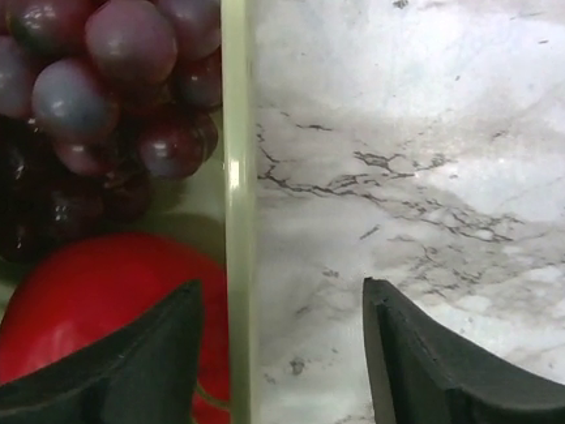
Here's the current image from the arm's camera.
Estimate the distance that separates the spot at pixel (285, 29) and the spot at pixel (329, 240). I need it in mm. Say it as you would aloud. Eighty-five millimetres.
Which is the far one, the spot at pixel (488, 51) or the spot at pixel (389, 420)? The spot at pixel (488, 51).
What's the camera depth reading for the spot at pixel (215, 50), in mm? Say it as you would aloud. One hundred forty-three millimetres.
